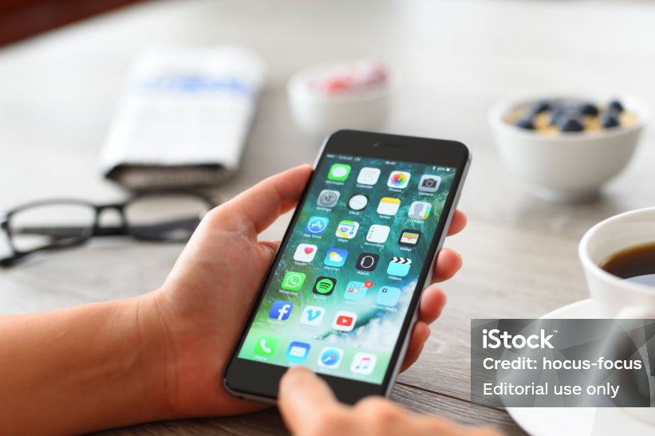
What's the camera depth reading for the folded newspaper seen at column 183, row 116? Reply in plain English.
Answer:
Around 36.7 inches.
What's the black iphone seen at column 351, row 265's width? Reply in plain English.
Answer:
2.9 inches, roughly.
Before the grasp: does the folded newspaper seen at column 183, row 116 fit within a 9 inches grip aperture?
Answer:
Yes
Figure out whether the black iphone seen at column 351, row 265 or the eyeglasses seen at column 88, row 224 is nearer the camera. Reply in plain English.
Answer:
Should be the black iphone.
Actual length of the eyeglasses seen at column 88, row 224, please. Reply in plain English.
Answer:
About 5.6 inches, I think.
From the image, estimate how long the black iphone seen at column 351, row 265 really is. Reply in plain English.
Answer:
Best guess, 6.0 inches.
